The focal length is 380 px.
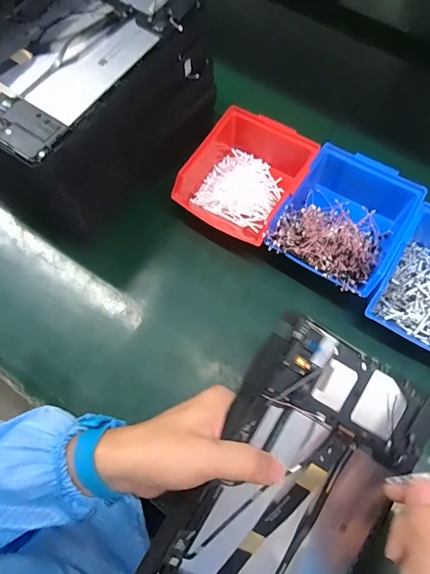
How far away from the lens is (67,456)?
0.28 meters

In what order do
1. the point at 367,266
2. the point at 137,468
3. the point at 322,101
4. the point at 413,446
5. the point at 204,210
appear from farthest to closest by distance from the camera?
1. the point at 322,101
2. the point at 204,210
3. the point at 367,266
4. the point at 413,446
5. the point at 137,468

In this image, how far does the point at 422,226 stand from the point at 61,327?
0.42m

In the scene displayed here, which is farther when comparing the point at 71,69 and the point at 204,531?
the point at 71,69

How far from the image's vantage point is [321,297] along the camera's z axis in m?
0.43

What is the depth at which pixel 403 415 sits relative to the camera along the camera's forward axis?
298mm

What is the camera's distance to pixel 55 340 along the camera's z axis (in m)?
0.41

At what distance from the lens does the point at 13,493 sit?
10.94 inches

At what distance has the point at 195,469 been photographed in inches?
10.06

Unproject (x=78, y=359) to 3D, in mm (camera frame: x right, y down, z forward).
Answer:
(-143, 76, 398)

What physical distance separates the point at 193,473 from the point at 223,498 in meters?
0.03

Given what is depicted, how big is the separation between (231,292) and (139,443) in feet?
0.66

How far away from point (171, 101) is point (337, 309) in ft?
0.97

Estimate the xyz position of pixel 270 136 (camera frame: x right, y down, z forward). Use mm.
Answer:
(70, -188, 474)

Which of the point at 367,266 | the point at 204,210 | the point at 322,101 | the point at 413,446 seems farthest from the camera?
the point at 322,101

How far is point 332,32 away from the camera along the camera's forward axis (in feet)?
3.00

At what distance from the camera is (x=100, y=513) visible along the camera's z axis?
18.00 inches

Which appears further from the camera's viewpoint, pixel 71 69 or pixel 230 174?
pixel 230 174

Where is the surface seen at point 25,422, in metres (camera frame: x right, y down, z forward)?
(-0.150, 0.107, 0.299)

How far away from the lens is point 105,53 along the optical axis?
13.84 inches

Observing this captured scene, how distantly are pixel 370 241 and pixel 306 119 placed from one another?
0.77 metres

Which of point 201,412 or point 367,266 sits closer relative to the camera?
point 201,412

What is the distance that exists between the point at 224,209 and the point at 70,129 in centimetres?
19.3
